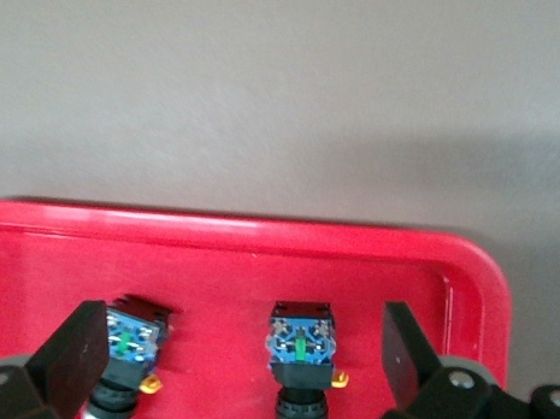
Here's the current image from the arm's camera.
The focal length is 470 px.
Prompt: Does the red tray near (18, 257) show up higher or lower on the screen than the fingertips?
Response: The red tray near (18, 257) is higher in the frame.

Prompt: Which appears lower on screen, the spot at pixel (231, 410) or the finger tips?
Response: In the image, the spot at pixel (231, 410) appears lower than the finger tips.

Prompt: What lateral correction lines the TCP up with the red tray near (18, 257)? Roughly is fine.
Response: Something like 6in to the left.

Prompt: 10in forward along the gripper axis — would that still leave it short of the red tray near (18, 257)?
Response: no

